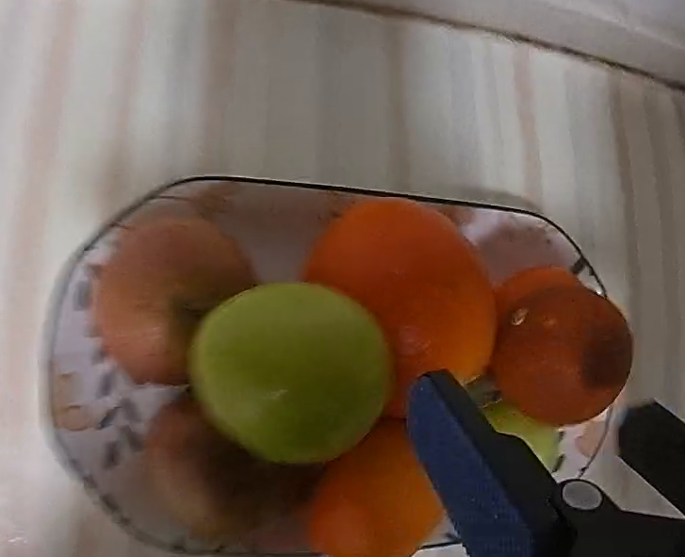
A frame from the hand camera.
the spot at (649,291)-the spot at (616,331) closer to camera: spot at (616,331)
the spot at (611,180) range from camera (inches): 13
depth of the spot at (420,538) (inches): 8
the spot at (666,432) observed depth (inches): 6
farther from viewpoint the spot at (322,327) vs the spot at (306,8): spot at (306,8)
